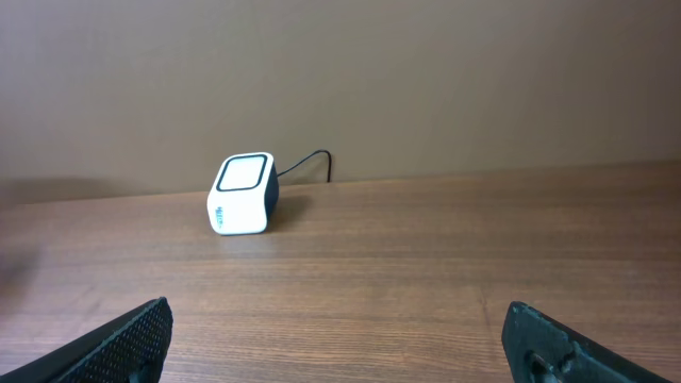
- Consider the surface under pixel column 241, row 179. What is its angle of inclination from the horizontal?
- about 19°
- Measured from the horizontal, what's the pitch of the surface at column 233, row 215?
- about 86°
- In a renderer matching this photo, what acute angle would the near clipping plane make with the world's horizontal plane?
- about 65°
